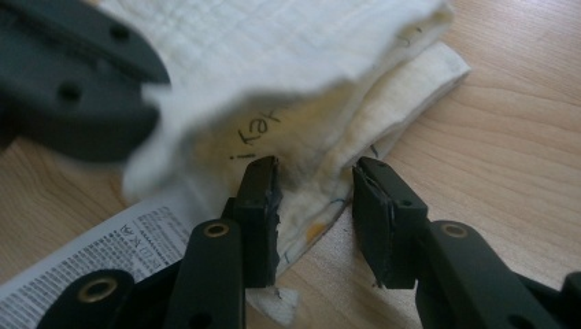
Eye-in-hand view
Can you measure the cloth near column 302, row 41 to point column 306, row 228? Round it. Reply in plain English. My estimate is 5cm.
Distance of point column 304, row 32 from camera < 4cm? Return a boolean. false
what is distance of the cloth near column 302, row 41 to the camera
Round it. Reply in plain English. Around 8cm.
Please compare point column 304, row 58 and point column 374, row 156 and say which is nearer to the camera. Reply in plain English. I'd say point column 304, row 58.
